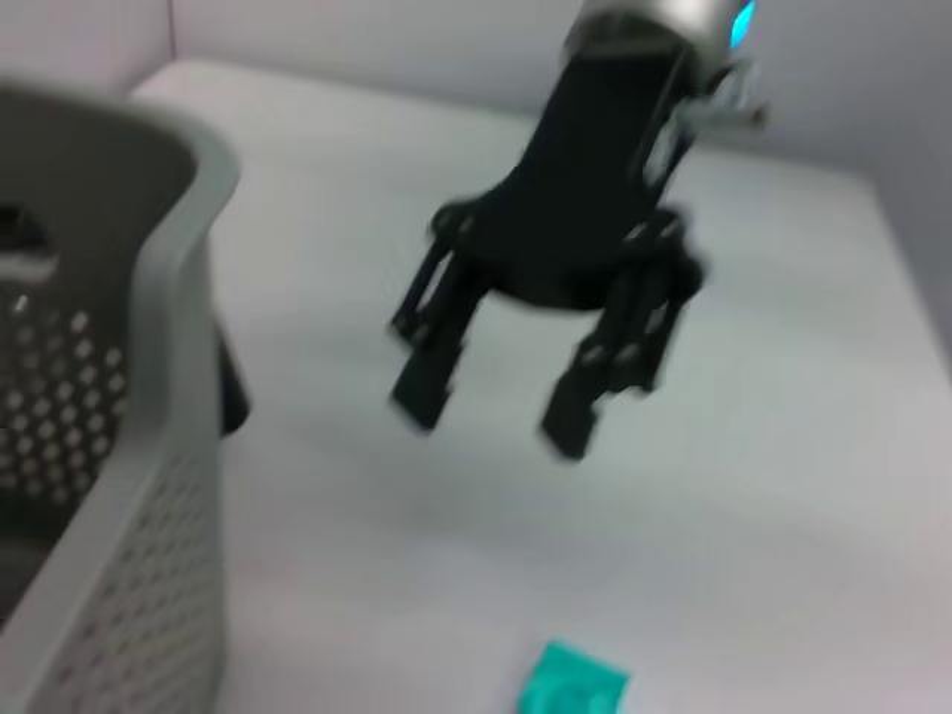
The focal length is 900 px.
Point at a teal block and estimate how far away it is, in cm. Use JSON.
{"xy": [574, 684], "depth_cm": 32.3}
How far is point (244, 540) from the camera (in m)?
0.370
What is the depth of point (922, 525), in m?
0.424
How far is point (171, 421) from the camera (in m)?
0.193
